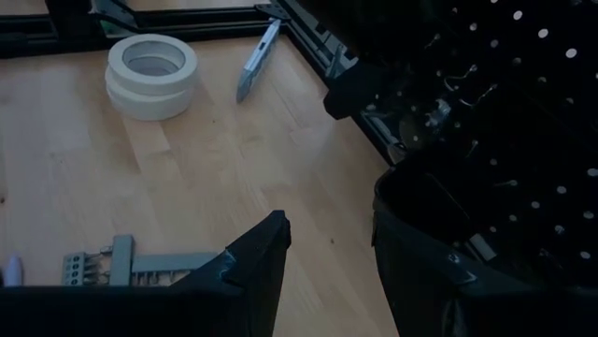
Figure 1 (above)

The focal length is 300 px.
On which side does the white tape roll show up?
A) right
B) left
B

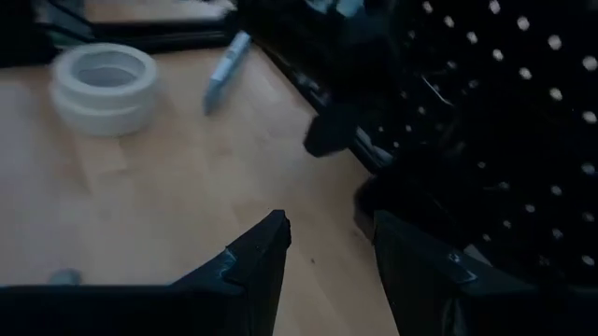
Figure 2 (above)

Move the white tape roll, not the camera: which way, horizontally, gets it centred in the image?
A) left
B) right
B

